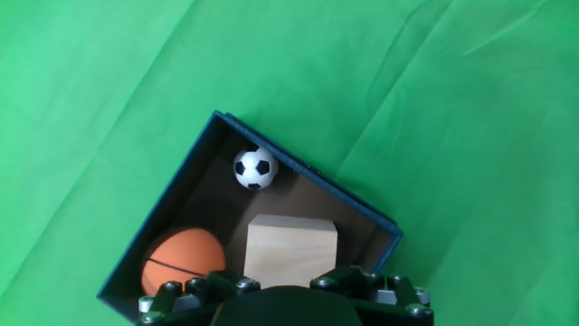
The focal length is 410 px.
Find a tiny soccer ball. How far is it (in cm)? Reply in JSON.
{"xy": [255, 169], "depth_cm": 30.0}
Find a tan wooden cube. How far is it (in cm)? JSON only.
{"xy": [291, 252], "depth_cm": 26.9}
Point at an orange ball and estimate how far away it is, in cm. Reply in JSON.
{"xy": [184, 261], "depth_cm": 28.0}
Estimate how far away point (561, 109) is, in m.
0.329
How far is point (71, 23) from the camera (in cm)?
34.7
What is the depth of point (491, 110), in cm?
33.1
